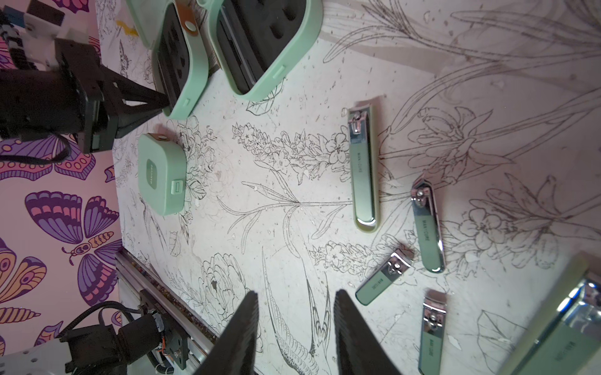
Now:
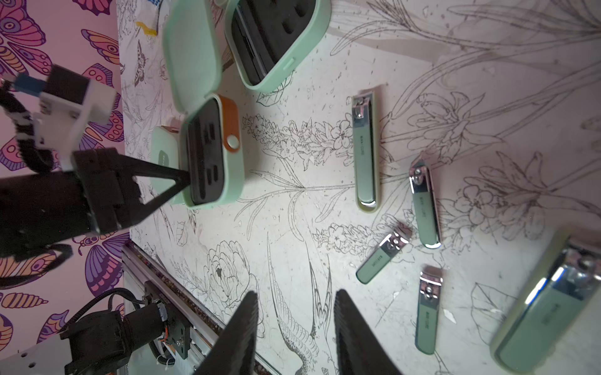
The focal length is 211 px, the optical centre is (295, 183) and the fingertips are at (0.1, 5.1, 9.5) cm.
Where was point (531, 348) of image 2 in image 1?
out of view
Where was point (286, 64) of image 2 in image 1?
[276, 71]
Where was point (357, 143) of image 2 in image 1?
[354, 159]
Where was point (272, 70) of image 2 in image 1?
[262, 78]
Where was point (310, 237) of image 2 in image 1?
[307, 254]
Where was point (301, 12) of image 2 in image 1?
[290, 15]
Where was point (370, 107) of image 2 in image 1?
[368, 120]
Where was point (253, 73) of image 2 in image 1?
[241, 80]
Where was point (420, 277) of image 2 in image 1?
[423, 302]
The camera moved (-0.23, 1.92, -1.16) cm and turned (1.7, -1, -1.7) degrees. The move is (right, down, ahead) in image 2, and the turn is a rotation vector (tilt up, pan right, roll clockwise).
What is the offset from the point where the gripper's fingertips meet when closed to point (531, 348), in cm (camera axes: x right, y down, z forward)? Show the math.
Match in image 1: out of view, so can't triangulate
Estimated depth: about 11.5 cm
Right of the camera: about 12.9 cm
Down from the camera: about 8.5 cm
Offset = (right, down, depth) - fingertips = (12.9, 8.5, 11.5) - (0.1, 5.1, 9.5) = (12.8, 3.4, 2.0) cm
Between the fingers? no
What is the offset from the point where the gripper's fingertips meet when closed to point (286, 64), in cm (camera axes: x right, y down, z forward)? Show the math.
Match in image 1: (276, 71)
Lens distortion: small, but non-square pixels can throw off triangulation
Estimated depth: about 19.5 cm
Right of the camera: about -0.9 cm
Down from the camera: about -10.3 cm
Offset = (right, down, depth) - fingertips = (-0.9, -10.3, 19.5) - (0.1, 5.1, 9.5) = (-1.0, -15.4, 10.0) cm
Between the fingers? no
